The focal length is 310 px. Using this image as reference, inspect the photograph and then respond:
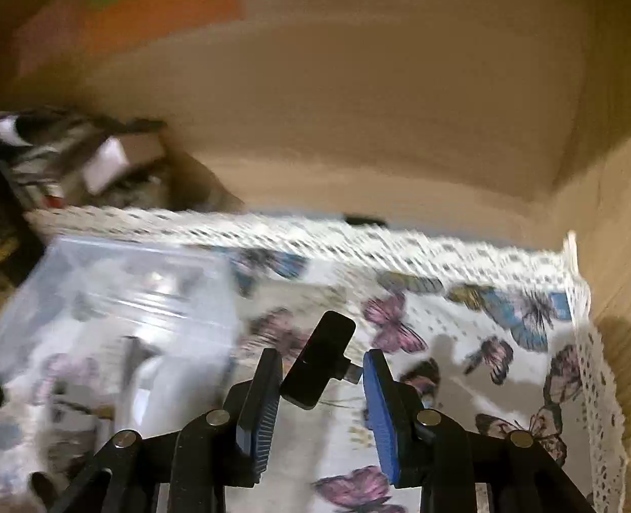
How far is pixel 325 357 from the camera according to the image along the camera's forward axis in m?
0.12

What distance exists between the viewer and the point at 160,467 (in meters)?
0.06

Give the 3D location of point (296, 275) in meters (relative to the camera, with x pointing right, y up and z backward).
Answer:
(-0.016, -0.016, -0.257)

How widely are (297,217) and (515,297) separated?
202mm

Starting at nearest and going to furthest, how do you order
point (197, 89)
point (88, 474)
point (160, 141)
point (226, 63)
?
point (88, 474), point (226, 63), point (197, 89), point (160, 141)

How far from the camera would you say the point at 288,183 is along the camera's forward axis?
33.7 cm

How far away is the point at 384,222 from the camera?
11.34 inches

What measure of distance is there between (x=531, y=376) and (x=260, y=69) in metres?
0.35

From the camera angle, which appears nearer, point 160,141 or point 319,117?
point 319,117

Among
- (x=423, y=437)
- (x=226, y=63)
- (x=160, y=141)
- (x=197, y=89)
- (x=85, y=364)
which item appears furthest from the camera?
(x=160, y=141)

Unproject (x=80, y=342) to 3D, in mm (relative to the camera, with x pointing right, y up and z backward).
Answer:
(-205, -69, -207)

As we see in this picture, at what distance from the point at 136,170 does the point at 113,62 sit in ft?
0.48

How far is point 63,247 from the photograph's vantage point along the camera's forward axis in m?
0.19

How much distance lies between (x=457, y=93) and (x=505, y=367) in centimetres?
23.1

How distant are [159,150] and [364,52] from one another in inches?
9.69

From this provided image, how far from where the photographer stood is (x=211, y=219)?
276 millimetres

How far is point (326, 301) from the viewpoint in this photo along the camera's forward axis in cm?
23.8

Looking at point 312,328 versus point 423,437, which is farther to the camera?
point 312,328

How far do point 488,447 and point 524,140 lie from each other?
0.29 meters

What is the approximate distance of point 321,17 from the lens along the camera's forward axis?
21.2 centimetres

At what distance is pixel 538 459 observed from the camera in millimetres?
49

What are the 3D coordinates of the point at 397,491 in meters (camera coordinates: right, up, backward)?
(0.047, -0.132, -0.136)

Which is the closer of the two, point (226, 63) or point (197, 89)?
point (226, 63)
